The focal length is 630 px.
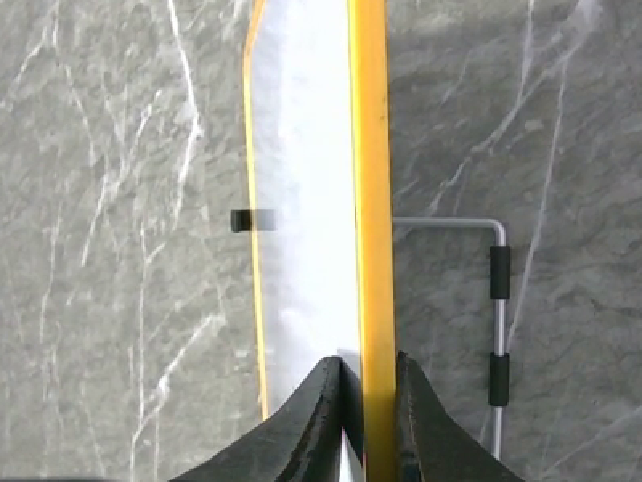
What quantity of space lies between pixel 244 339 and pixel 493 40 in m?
0.24

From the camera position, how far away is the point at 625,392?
0.27m

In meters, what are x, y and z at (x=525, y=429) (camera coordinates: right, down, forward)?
(0.104, 0.096, 0.305)

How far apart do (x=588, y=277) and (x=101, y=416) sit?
0.42 metres

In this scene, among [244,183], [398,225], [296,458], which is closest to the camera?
[296,458]

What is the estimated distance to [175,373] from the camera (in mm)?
477

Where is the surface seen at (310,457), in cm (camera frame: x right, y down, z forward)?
(-0.2, 3.1, 8.9)

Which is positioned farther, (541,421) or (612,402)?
(541,421)

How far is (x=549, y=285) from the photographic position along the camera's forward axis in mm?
295

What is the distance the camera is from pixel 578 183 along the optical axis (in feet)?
0.94

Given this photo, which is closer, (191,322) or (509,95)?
(509,95)

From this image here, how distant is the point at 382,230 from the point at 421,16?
25.0cm

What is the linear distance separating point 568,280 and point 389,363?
0.20 m

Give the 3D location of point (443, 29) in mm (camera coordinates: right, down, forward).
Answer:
(63, -107, 326)

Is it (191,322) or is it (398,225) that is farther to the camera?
(191,322)

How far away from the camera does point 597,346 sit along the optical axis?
28.1 cm

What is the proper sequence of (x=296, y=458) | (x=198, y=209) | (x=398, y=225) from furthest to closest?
(x=198, y=209)
(x=398, y=225)
(x=296, y=458)

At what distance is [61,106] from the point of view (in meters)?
0.55

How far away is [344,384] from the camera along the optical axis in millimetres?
139

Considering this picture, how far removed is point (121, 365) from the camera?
0.52 m

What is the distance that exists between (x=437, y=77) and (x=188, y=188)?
202mm

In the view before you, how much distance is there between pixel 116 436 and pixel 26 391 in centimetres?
14.0

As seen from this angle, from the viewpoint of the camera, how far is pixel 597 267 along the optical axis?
0.920 feet
